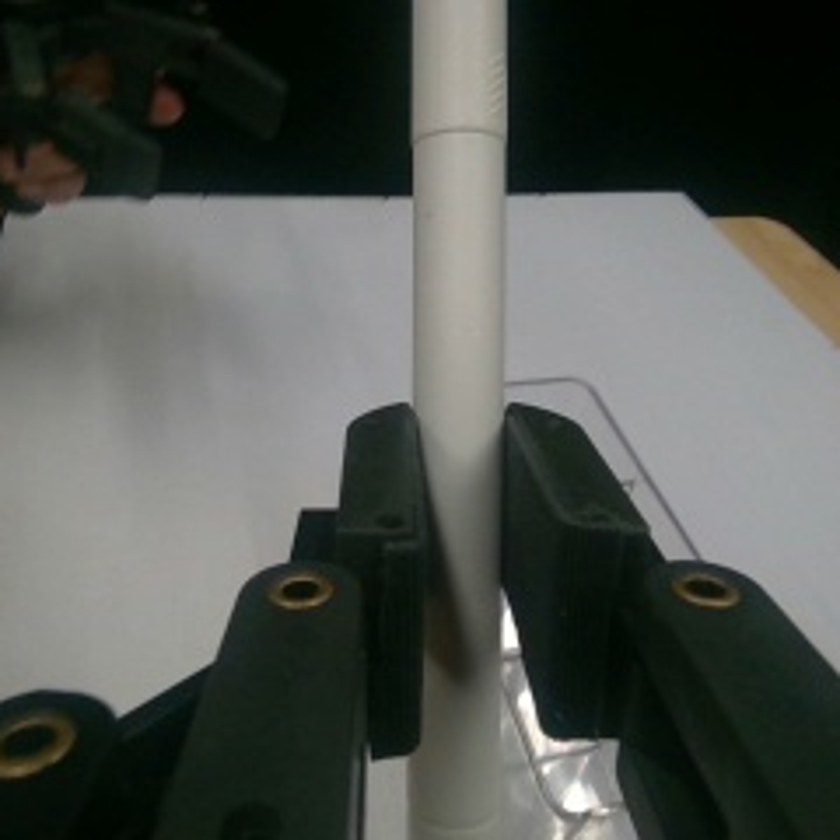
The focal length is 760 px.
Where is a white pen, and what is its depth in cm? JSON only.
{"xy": [460, 285], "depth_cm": 9.9}
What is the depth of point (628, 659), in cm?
7.2
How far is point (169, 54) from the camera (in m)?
0.326
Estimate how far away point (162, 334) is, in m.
0.412
